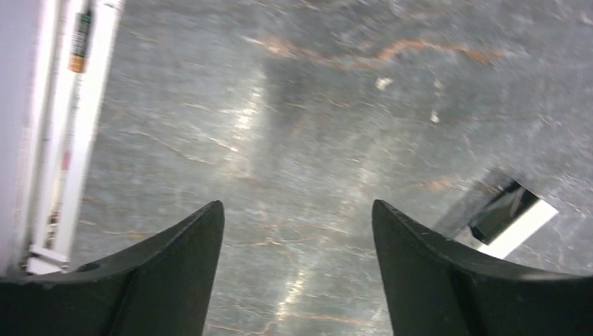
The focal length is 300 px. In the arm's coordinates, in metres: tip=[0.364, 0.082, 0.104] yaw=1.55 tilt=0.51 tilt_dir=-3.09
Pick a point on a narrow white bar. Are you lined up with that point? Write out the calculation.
Narrow white bar: pixel (87, 120)
Where the gripper would land: (303, 148)
Error right in the image ≈ -0.171 m
Error up in the image ≈ 0.020 m
Image right, in the arm's axes = (cos(yaw), sin(yaw)) = (cos(1.55), sin(1.55)) = (0.021, 1.000)
Image up, in the arm's axes = (-sin(yaw), cos(yaw)) = (-1.000, 0.021)
Move = error right × image right + error up × image up = -0.171 × (0.021, 1.000) + 0.020 × (-1.000, 0.021) = (-0.024, -0.171) m
Goal = tip + move = (0.364, 0.082) + (-0.024, -0.171) = (0.340, -0.089) m
Distance to move = √((-0.024)² + (-0.171)²) = 0.173 m
Lined up (within 0.02 m)? 0.173 ≥ 0.02, so no
